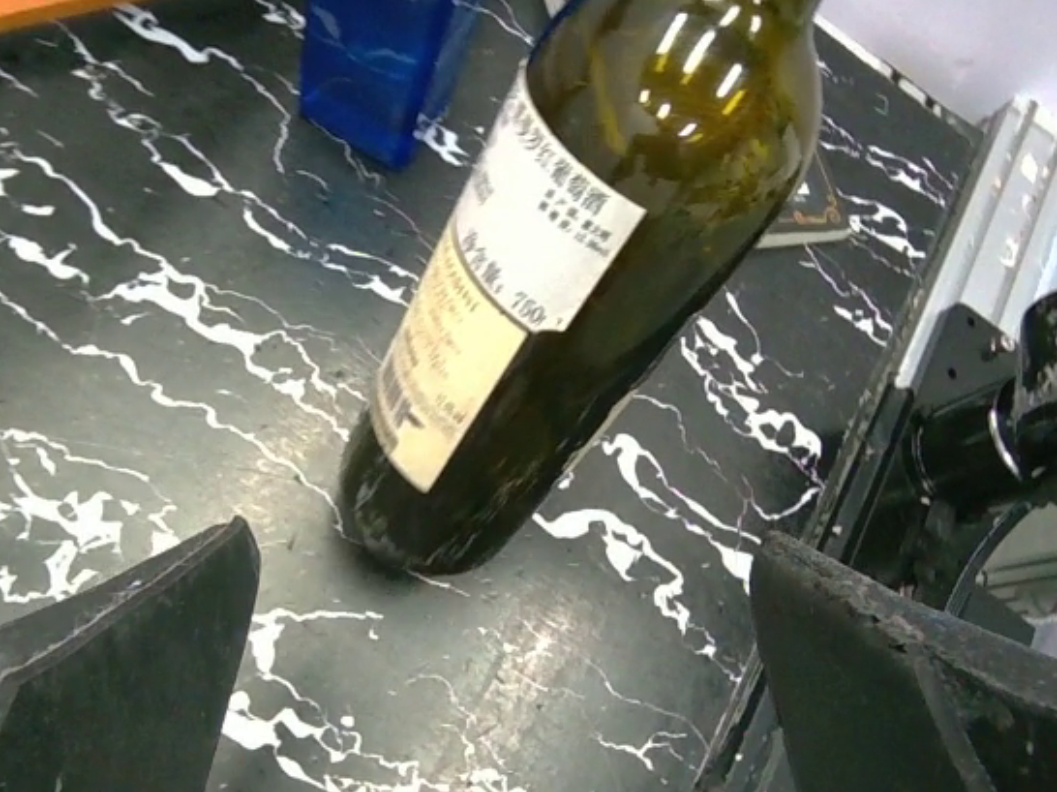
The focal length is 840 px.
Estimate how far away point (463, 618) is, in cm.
36.0
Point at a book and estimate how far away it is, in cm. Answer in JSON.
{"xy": [812, 223], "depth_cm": 47.2}
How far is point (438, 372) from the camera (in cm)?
24.2
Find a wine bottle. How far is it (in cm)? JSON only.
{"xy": [647, 152], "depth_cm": 18.2}
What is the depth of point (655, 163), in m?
0.18
